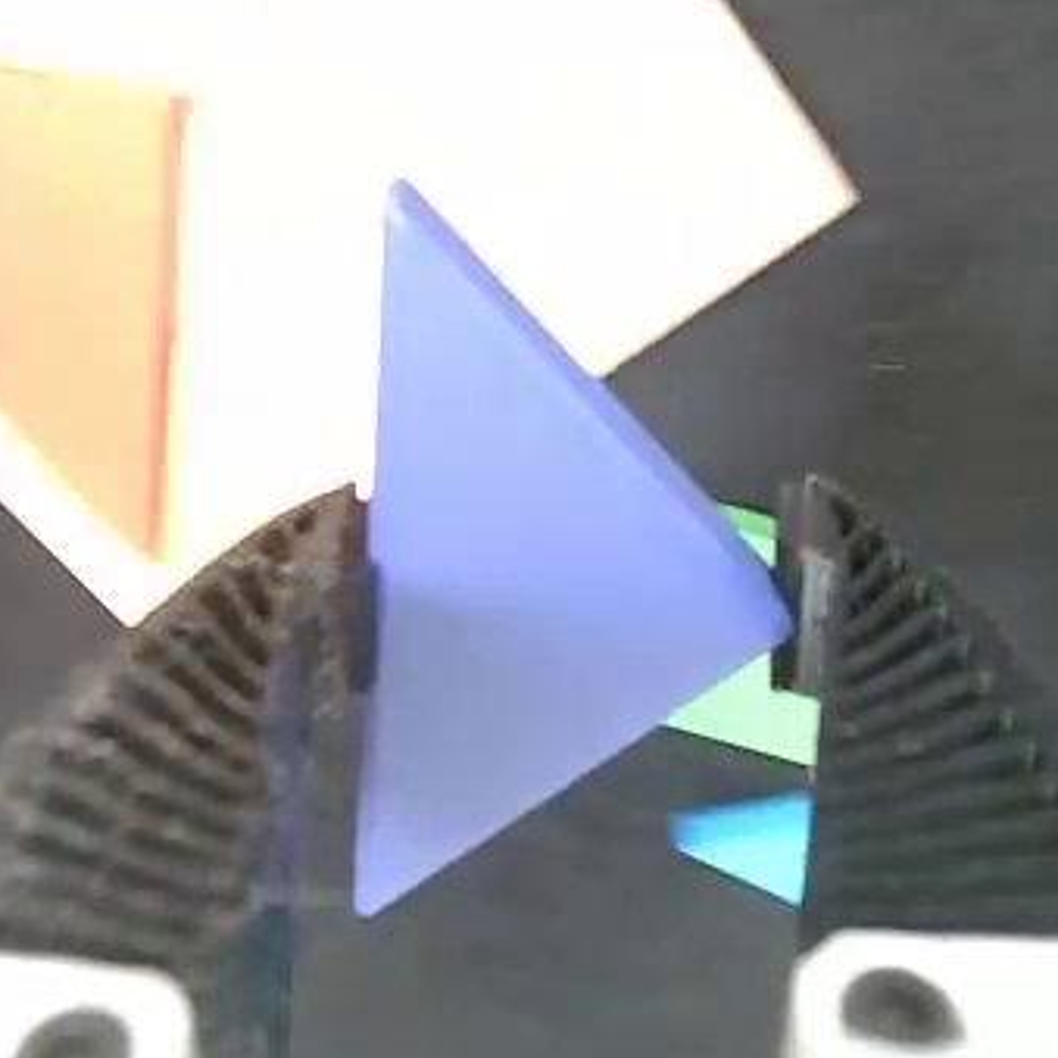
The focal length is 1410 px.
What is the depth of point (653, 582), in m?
0.120
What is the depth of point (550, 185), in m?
0.192
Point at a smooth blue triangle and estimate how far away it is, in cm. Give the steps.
Location: (572, 591)
Endpoints: (372, 548), (758, 564)
Apparent size = sqrt((758 - 372)^2 + (564 - 548)^2) = 386 px
Real size: about 3.3 cm
Distance = focal length * real size / apparent size = 1410 * 3.3 / 386 = 12.1 cm
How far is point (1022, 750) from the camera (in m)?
0.094
